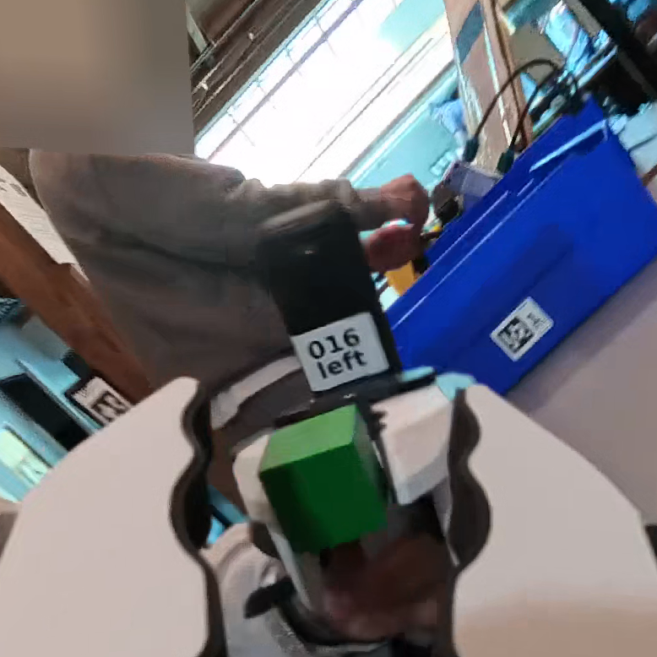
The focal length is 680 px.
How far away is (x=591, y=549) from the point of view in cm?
8.5

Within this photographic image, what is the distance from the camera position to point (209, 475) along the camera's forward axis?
1138mm

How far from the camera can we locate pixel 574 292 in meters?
0.530

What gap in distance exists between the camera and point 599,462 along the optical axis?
332mm

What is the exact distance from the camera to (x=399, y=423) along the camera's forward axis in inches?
7.78

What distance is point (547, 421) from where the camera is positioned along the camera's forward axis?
42.8 cm

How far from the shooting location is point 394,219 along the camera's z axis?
1120mm

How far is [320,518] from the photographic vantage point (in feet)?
0.525

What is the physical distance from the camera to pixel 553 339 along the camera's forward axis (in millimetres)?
535
